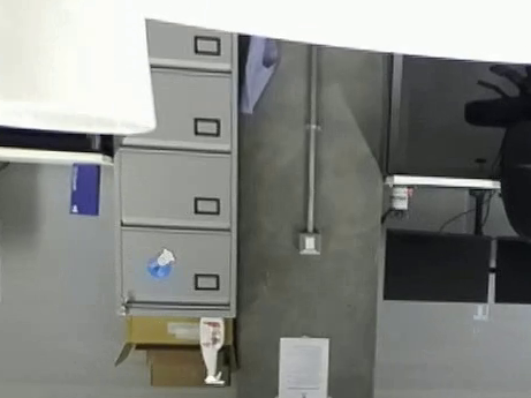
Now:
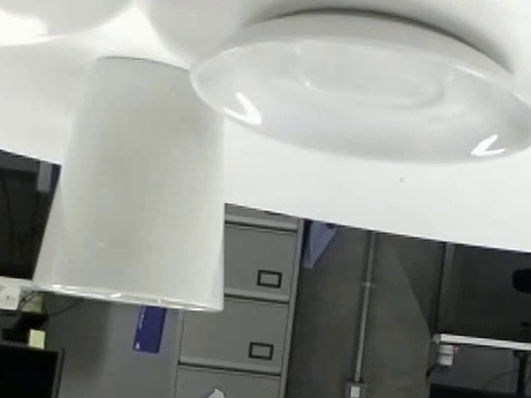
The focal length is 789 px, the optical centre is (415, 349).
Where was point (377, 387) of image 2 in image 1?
[332, 236]
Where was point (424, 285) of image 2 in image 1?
[372, 125]
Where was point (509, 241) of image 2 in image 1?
[473, 50]
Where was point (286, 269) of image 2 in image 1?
[223, 115]
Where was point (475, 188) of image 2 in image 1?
out of view
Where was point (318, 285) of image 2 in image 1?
[260, 131]
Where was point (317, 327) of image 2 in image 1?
[263, 176]
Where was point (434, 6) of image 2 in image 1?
out of view
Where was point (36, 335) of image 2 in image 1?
out of view
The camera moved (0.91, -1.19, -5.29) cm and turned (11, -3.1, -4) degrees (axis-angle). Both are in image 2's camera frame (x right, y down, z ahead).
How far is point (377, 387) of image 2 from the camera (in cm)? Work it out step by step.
Same point in image 1: (332, 236)
Lens distortion: small
With the camera's turn undone = (332, 236) rotated by (-11, 3.1, 4) degrees = (378, 384)
Parallax in y = 384 - 387 = -3 px, too small to triangulate
Depth by eye ≈ 343.7 cm
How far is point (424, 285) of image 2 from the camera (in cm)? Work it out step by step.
Same point in image 1: (372, 125)
Lens distortion: small
With the camera's turn undone = (372, 125) rotated by (-11, 3.1, 4) degrees = (426, 281)
Parallax in y = 281 - 285 = -4 px, too small to triangulate
Depth by eye ≈ 346.6 cm
